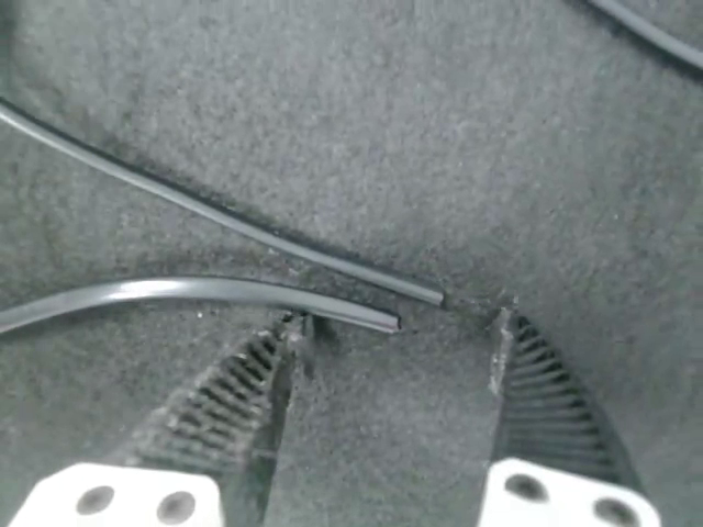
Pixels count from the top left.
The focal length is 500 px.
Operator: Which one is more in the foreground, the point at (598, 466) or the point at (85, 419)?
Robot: The point at (598, 466)
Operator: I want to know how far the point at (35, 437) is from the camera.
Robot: 13.6 cm
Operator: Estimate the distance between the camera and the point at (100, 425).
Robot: 13.5 cm
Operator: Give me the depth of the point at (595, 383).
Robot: 12.8 cm
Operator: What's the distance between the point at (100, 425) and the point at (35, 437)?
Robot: 1.9 cm
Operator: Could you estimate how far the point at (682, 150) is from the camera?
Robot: 11.2 cm
